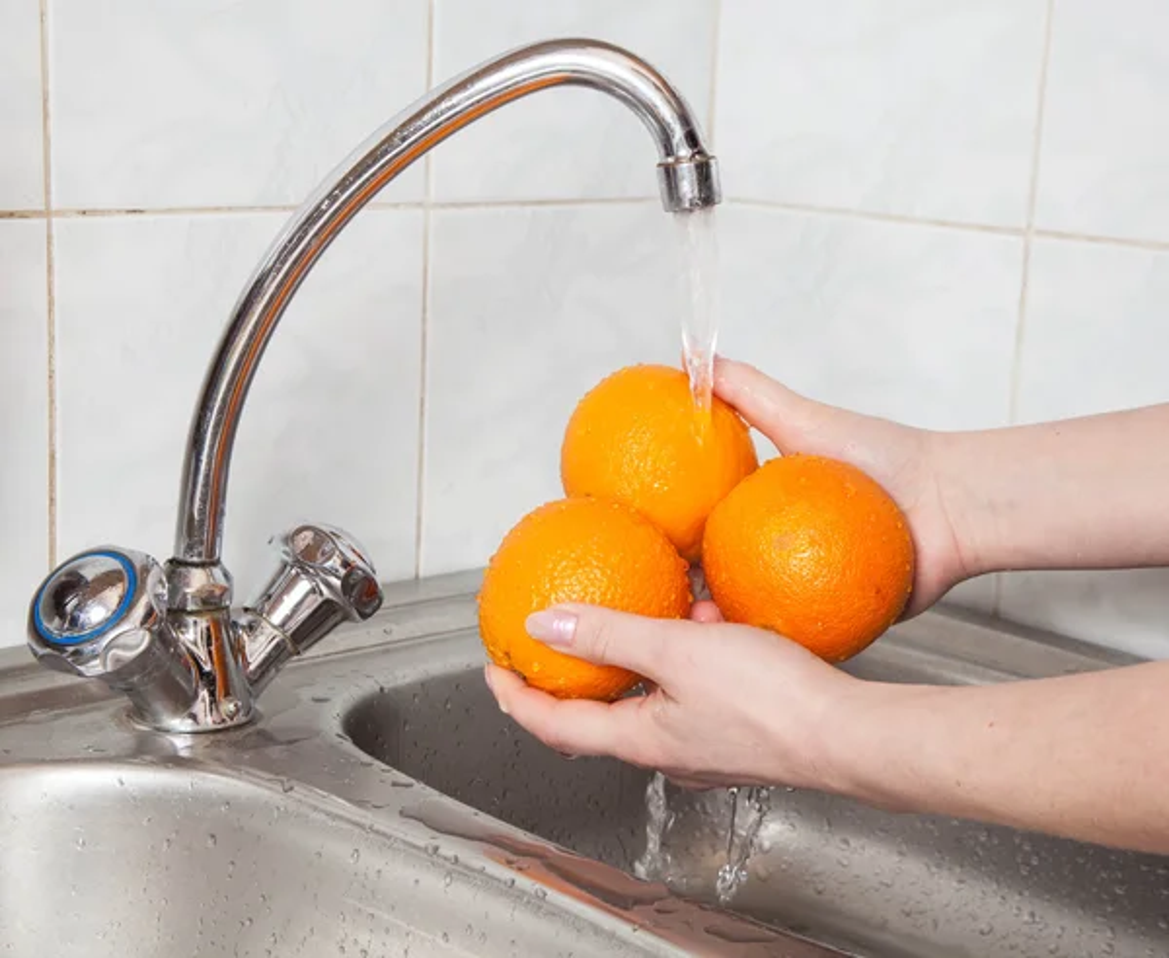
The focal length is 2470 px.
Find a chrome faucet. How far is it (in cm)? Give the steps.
Location: (316, 565)
Edges: (117, 688), (585, 45)
Apparent size = √((585 − 117)² + (688 − 45)²) = 795 px
Real size ≈ 29.7 cm
Distance = focal length × real size ÷ apparent size = 2470 × 29.7 ÷ 795 = 92.3 cm
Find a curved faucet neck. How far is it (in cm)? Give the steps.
Location: (359, 187)
Edges: (172, 561), (624, 51)
Apparent size = √((624 − 172)² + (561 − 51)²) = 681 px
Real size ≈ 25.2 cm
Distance = focal length × real size ÷ apparent size = 2470 × 25.2 ÷ 681 = 91.4 cm
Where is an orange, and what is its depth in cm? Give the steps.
Location: (577, 575)
Edges: (491, 657), (653, 526)
Apparent size = √((653 − 491)² + (657 − 526)²) = 208 px
Real size ≈ 7.3 cm
Distance = focal length × real size ÷ apparent size = 2470 × 7.3 ÷ 208 = 86.7 cm
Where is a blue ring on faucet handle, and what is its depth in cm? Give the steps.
Location: (108, 622)
Edges: (39, 635), (133, 565)
Apparent size = √((133 − 39)² + (635 − 565)²) = 117 px
Real size ≈ 4.3 cm
Distance = focal length × real size ÷ apparent size = 2470 × 4.3 ÷ 117 = 90.8 cm
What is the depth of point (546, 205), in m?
1.180
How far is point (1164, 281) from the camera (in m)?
1.073
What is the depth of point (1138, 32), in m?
1.067
